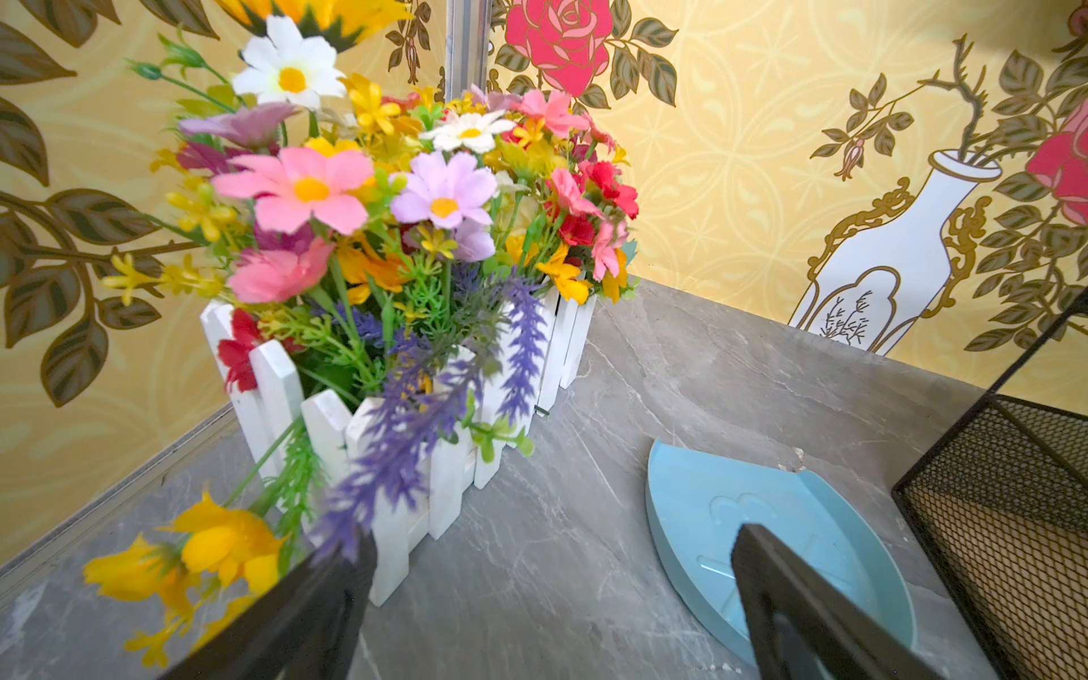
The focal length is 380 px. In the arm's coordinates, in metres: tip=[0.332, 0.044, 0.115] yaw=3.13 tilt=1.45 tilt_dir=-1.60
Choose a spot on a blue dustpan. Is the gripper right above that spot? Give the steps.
Blue dustpan: pixel (708, 492)
Where the gripper would land: below the image
Error right in the image ≈ 0.130 m
Error up in the image ≈ 0.105 m
Image right, in the arm's axes = (cos(yaw), sin(yaw)) = (cos(3.13), sin(3.13)) = (-1.000, 0.012)
Image up, in the arm's axes = (-sin(yaw), cos(yaw)) = (-0.012, -1.000)
Move = error right × image right + error up × image up = 0.130 × (-1.000, 0.012) + 0.105 × (-0.012, -1.000) = (-0.131, -0.103) m
Target = tip + move = (0.332, 0.044) + (-0.131, -0.103) = (0.201, -0.059) m
Distance to move = √((-0.131)² + (-0.103)²) = 0.167 m
Lined up (within 0.02 m)? 0.167 ≥ 0.02, so no
